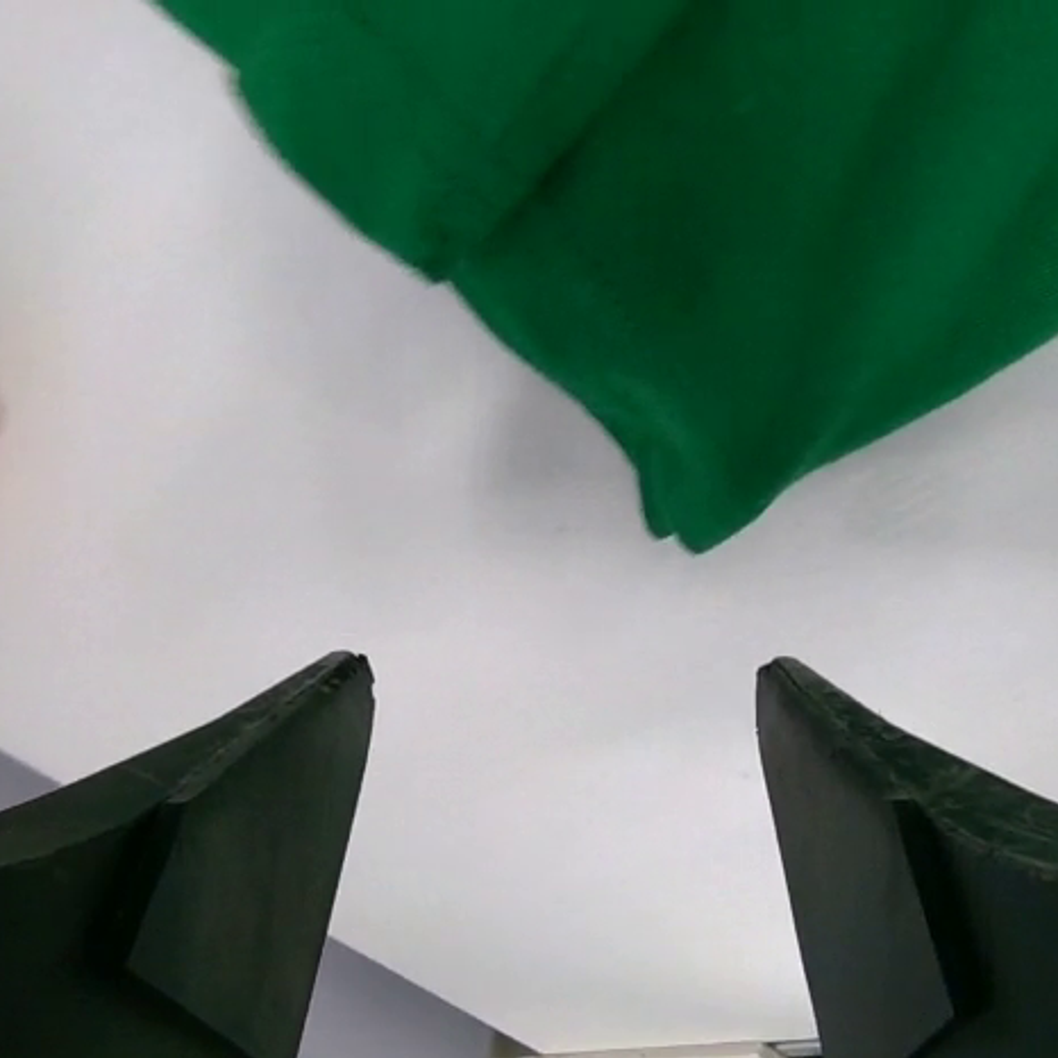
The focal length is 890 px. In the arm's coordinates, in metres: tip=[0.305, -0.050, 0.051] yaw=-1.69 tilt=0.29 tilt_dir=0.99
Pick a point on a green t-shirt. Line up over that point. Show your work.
Green t-shirt: pixel (763, 225)
Spot straight below the gripper: (615, 502)
Offset right in the image: about 0.023 m
Offset up in the image: about 0.062 m
Image right, in the arm's axes = (cos(yaw), sin(yaw)) = (cos(-1.69), sin(-1.69)) = (-0.119, -0.993)
Image up, in the arm's axes = (-sin(yaw), cos(yaw)) = (0.993, -0.119)
Move = offset right * image right + offset up * image up = 0.023 * (-0.119, -0.993) + 0.062 * (0.993, -0.119) = (0.059, -0.030) m
Target = tip + move = (0.305, -0.050) + (0.059, -0.030) = (0.364, -0.080) m
Length of the move = sqrt(0.059^2 + (-0.030)^2) = 0.066 m
Already lined up (within 0.02 m)? 0.066 >= 0.02, so no
